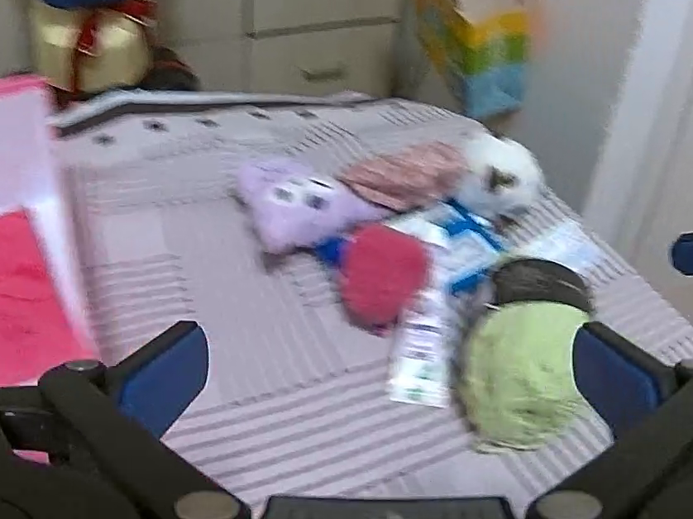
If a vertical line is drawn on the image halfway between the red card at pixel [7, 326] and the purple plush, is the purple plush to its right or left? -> Right.
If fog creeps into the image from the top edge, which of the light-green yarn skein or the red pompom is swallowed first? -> The red pompom.
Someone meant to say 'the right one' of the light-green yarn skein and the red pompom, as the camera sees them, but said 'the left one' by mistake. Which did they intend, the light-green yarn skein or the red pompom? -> The light-green yarn skein.
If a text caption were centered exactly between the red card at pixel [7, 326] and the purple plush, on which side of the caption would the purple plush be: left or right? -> Right.
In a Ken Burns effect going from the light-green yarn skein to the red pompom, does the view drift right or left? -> Left.
